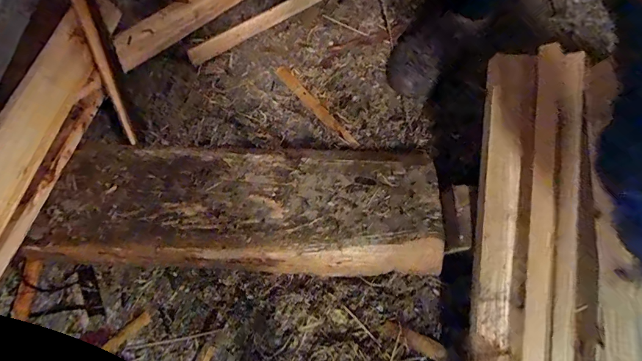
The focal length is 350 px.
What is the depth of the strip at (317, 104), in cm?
52.3
